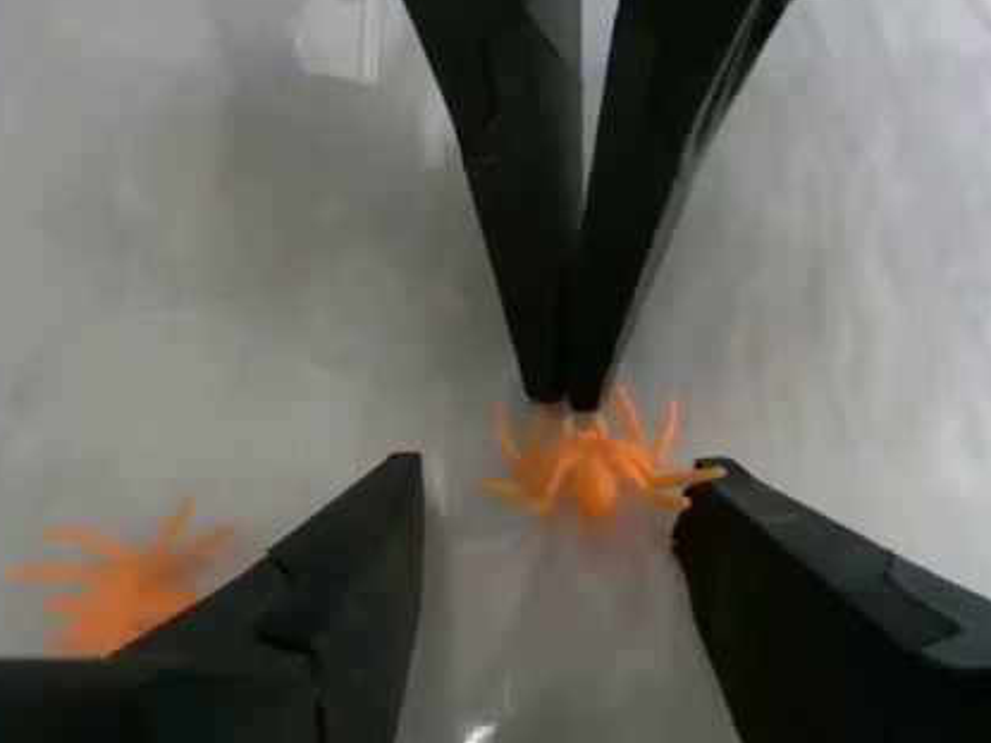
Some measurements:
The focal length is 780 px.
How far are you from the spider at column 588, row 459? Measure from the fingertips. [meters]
0.01 m
